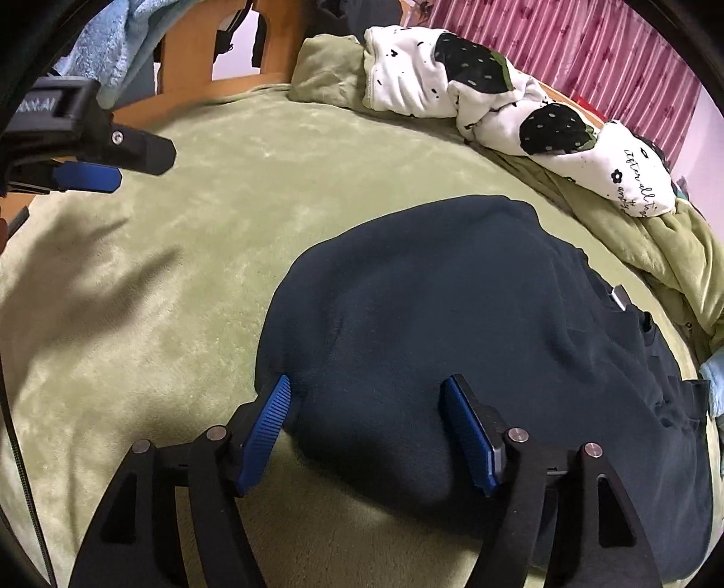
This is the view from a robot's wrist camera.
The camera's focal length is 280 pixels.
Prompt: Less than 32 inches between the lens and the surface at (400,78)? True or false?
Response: true

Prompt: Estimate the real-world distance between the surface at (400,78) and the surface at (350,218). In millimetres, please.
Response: about 389 millimetres

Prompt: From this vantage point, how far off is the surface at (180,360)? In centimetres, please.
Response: about 10.9 centimetres

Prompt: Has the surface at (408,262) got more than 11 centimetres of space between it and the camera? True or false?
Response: true

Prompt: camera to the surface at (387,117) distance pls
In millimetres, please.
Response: about 460 millimetres

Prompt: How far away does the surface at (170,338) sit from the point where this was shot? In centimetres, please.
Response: about 11.3 centimetres

